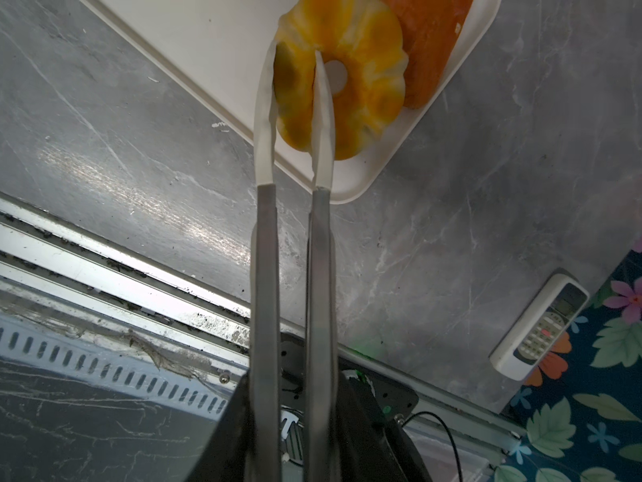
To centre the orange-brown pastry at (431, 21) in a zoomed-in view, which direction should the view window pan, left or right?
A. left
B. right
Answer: B. right
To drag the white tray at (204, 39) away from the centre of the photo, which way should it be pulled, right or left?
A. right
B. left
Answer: B. left
